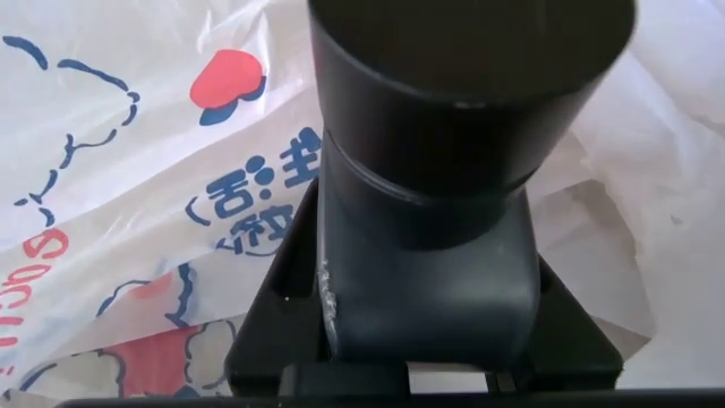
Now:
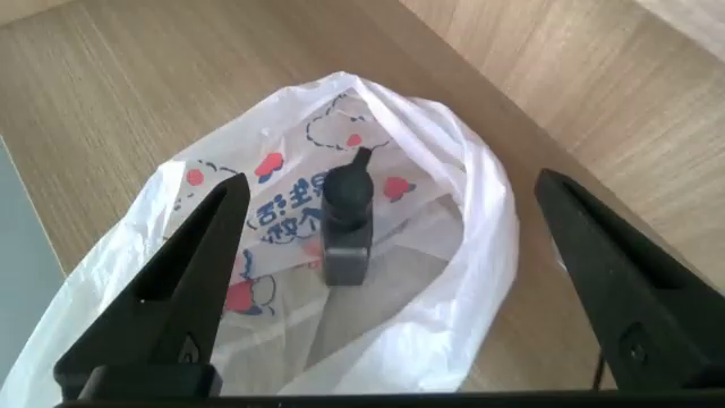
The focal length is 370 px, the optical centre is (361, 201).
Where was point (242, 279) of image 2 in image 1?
[172, 325]
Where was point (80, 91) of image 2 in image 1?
out of view
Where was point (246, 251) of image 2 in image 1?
[185, 266]
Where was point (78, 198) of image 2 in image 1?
out of view
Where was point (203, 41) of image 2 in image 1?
out of view
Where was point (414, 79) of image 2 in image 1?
out of view
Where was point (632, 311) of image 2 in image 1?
on the gripper
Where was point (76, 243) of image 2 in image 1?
out of view
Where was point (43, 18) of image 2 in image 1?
out of view
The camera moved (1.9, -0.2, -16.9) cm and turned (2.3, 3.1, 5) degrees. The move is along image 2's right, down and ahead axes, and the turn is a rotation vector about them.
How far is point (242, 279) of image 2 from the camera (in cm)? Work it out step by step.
Match in image 1: (172, 325)
Lens distortion: small
With the camera's turn undone = (172, 325) rotated by (-2.3, -3.1, -5) degrees = (156, 363)
Parallax in x = 156 - 242 = -86 px
Pixels from centre = 156 - 361 = -205 px
Depth = (focal length * move right - pixels from centre * move ahead) / parallax = (370 * 1.9 - (-205) * (-16.9)) / (-86) = (703 - 3464.5) / (-86) = -2761.5 / (-86) = 32.1 cm
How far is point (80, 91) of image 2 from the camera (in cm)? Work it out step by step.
Match in image 1: out of view, so can't triangulate
Depth by eye ≈ 38.8 cm
